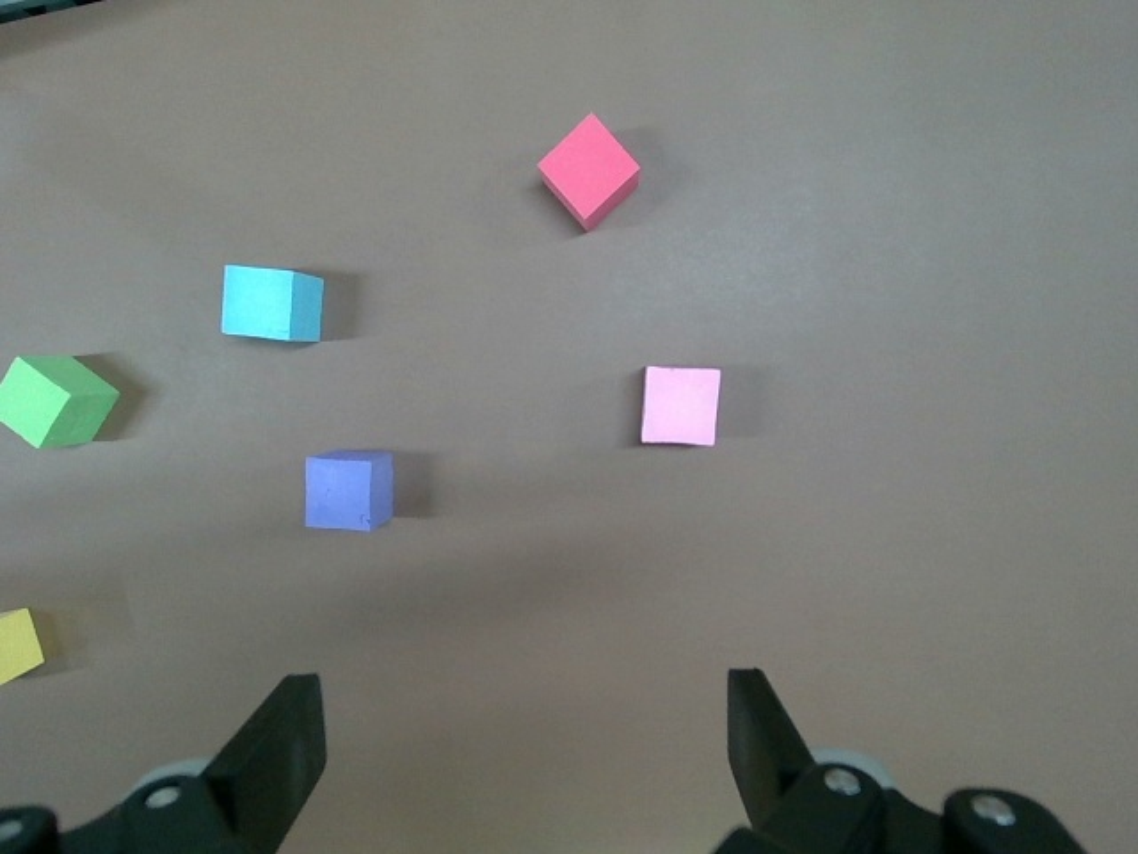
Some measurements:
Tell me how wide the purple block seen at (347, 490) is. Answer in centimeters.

7.9 centimeters.

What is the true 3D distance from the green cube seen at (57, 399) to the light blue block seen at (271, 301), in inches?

8.4 inches.

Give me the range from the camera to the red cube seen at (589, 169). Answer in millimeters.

547 millimeters.

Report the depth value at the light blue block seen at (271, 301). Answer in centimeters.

58.2 centimeters.

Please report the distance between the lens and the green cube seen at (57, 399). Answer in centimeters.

59.8 centimeters.

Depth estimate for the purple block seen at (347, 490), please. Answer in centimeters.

56.7 centimeters.

